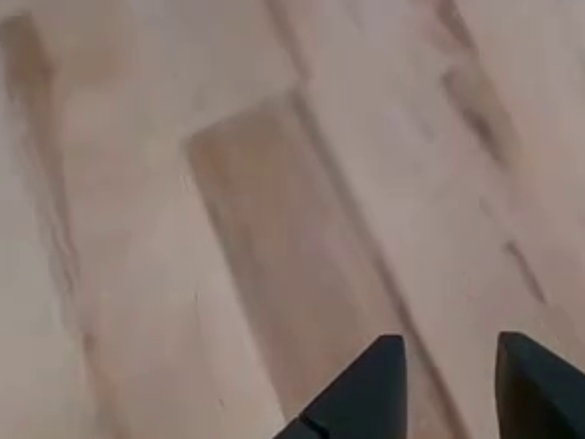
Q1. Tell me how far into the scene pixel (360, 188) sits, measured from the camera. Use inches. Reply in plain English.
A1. From where the picture was taken, pixel (360, 188) is about 7.0in away.

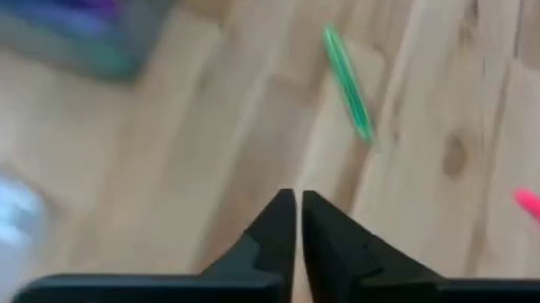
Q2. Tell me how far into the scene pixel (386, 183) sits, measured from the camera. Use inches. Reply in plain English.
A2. From where the picture was taken, pixel (386, 183) is about 9.5in away.

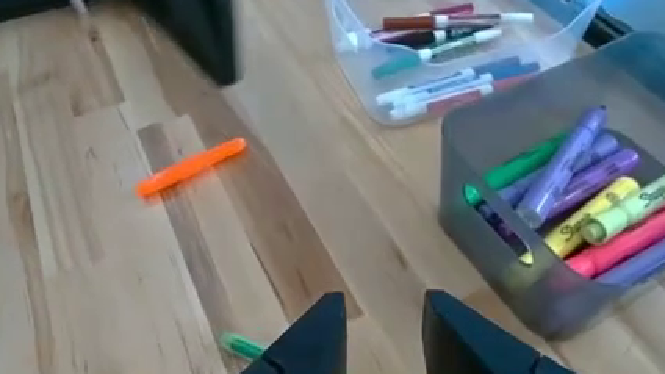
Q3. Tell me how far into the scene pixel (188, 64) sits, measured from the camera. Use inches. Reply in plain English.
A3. From where the picture was taken, pixel (188, 64) is about 18.8in away.

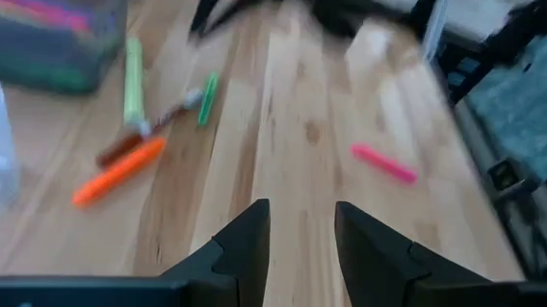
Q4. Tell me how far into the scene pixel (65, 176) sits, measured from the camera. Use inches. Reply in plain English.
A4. From where the picture was taken, pixel (65, 176) is about 9.8in away.

